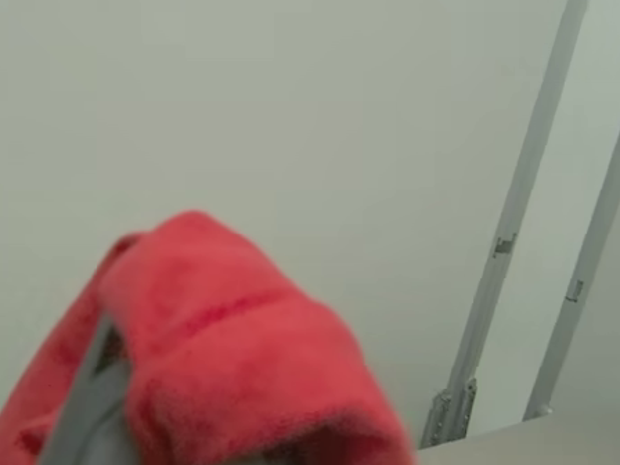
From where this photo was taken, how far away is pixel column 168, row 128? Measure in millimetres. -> Depth: 675 millimetres.
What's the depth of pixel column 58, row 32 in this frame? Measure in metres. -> I'd estimate 0.56 metres.
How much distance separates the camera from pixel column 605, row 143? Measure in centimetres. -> Somewhere near 109 centimetres.
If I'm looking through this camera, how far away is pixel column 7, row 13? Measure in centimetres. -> About 53 centimetres from the camera.
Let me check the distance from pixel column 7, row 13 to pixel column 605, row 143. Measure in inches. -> Looks like 35 inches.
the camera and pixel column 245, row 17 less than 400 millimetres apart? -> no
